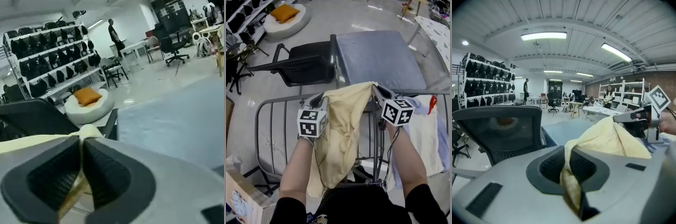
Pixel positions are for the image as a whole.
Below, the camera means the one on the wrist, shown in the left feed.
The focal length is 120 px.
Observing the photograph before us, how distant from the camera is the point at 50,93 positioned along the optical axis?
2.16 meters

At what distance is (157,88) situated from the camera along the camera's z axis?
7.952 ft

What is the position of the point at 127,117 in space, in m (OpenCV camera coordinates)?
(0.082, 0.031, 0.679)

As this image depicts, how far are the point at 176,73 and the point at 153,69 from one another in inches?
37.93

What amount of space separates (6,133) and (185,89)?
2267 mm

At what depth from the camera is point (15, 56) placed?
155.4 centimetres

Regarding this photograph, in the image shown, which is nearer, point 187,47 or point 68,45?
point 68,45

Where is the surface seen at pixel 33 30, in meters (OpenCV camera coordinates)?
(-1.576, -1.622, 1.816)

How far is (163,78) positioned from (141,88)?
52.0 centimetres

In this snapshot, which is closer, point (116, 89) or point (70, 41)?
point (70, 41)

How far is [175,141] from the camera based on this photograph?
17.85 inches

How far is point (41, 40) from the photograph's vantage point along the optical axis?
1.88 metres

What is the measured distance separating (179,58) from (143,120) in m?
3.15

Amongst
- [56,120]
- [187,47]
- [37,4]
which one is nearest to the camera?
[56,120]

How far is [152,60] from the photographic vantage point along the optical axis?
165.10 inches

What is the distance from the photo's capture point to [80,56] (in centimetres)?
271.1

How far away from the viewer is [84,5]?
9.726 feet
